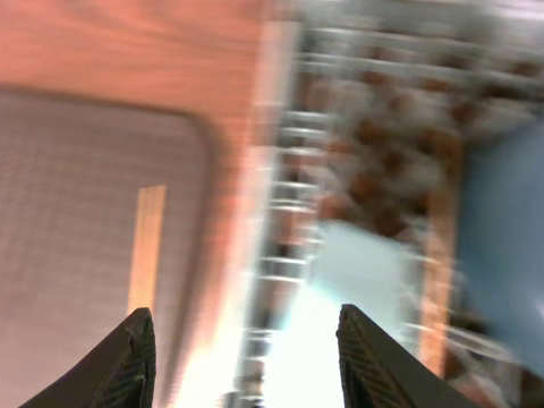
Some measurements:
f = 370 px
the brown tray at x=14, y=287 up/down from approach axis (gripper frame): 15cm down
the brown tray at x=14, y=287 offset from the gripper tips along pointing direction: 21cm
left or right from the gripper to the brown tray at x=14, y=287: left
